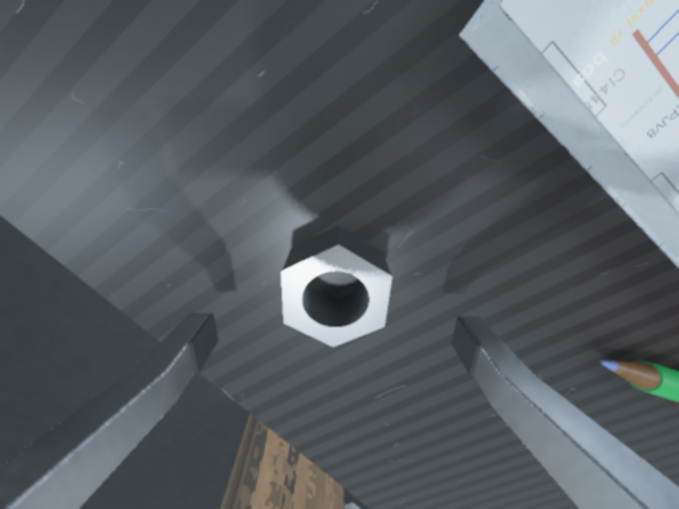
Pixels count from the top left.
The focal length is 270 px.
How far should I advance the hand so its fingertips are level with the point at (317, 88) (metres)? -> 0.02
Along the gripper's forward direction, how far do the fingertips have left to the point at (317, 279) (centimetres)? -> 2
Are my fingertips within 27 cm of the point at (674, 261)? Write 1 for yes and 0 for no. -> 1
